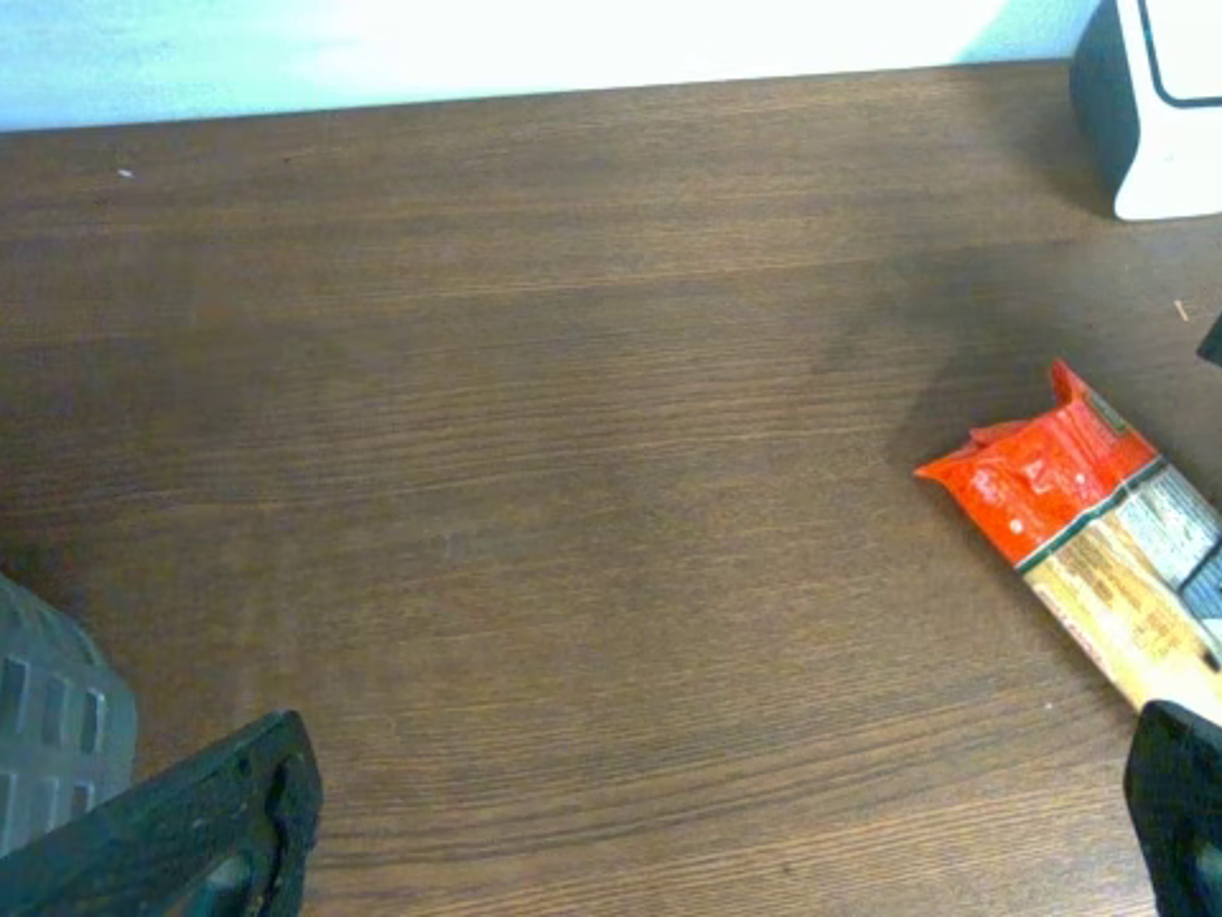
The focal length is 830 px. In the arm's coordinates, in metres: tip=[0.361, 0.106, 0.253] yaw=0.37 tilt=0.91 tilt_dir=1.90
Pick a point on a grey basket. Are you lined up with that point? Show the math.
Grey basket: pixel (21, 701)
Spot straight below the gripper: (692, 834)
Offset right in the picture ≈ -0.215 m
Offset up in the picture ≈ 0.033 m
Picture right, in the arm's axes = (cos(yaw), sin(yaw)) = (cos(0.37), sin(0.37)) = (0.932, 0.362)
Picture up, in the arm's axes = (-sin(yaw), cos(yaw)) = (-0.362, 0.932)
Move = offset right × picture right + offset up × picture up = -0.215 × (0.932, 0.362) + 0.033 × (-0.362, 0.932) = (-0.212, -0.047) m
Target = tip + move = (0.361, 0.106) + (-0.212, -0.047) = (0.149, 0.059) m
Length of the move = √((-0.212)² + (-0.047)²) = 0.217 m
Lined up (within 0.02 m)? 0.217 ≥ 0.02, so no
